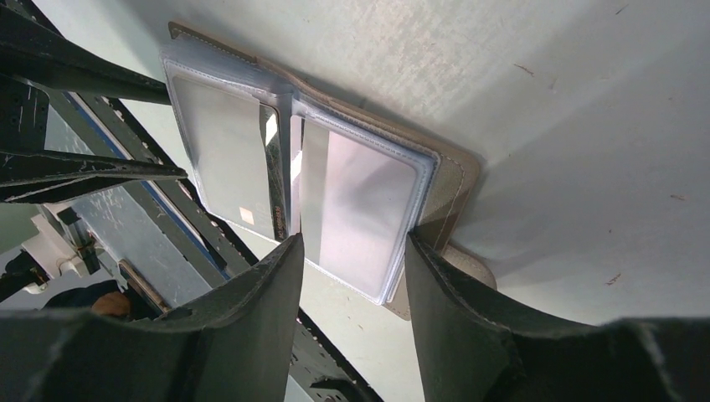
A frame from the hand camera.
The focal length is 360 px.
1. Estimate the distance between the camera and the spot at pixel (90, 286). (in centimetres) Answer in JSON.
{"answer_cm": 97.3}
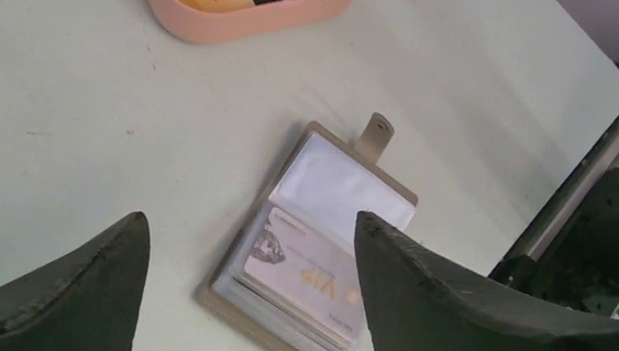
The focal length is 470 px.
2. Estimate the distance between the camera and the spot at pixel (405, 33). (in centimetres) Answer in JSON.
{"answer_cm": 46.2}
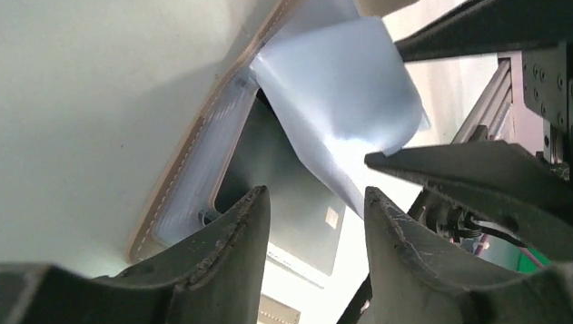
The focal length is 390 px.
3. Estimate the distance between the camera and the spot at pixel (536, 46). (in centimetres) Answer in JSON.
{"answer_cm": 11.1}
